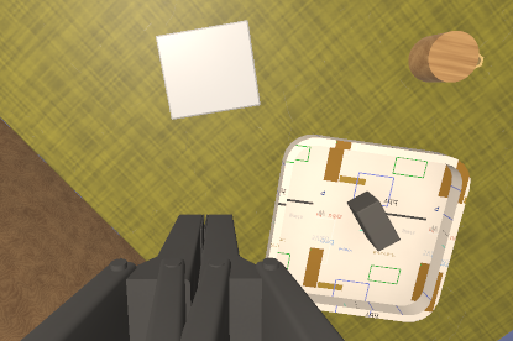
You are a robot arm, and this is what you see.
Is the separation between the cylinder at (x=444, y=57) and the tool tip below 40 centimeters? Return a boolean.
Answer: True
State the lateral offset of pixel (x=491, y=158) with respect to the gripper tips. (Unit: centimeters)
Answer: 26.8 centimeters right
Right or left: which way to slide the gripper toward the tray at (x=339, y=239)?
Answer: Right
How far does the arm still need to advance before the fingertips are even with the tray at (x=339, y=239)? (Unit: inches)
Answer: About 8.5 inches
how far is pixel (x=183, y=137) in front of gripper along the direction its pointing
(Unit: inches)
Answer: About 8.7 inches
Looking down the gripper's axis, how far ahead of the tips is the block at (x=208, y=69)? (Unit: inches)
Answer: About 4.9 inches
